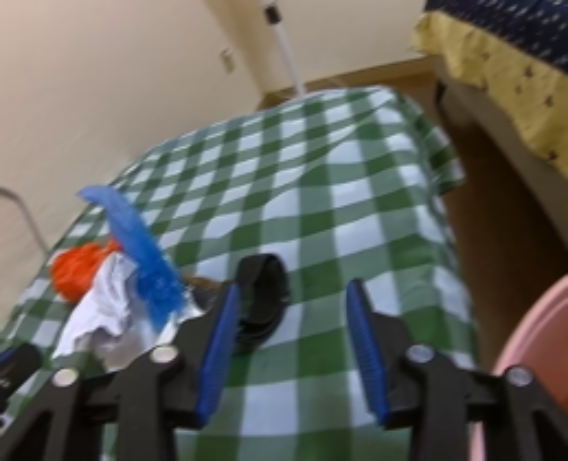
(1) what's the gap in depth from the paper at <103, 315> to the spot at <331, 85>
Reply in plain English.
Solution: Behind the paper at <103, 315>, at a greater camera distance, sits the spot at <331, 85>, by 1177 millimeters.
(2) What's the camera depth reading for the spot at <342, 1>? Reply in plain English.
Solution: The spot at <342, 1> is at a depth of 1150 millimeters.
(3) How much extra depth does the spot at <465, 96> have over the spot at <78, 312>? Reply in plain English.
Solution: Compared with the spot at <78, 312>, the spot at <465, 96> is farther from the lens by 482 millimeters.
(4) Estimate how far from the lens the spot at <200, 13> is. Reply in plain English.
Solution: The depth of the spot at <200, 13> is 979 millimeters.
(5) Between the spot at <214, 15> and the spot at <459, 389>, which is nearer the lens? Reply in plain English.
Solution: Looking at the spot at <459, 389> and the spot at <214, 15>, what sits nearer the lens is the spot at <459, 389>.
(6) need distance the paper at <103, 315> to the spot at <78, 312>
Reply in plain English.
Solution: Taking depth into account, the paper at <103, 315> and the spot at <78, 312> are 45 millimeters apart.
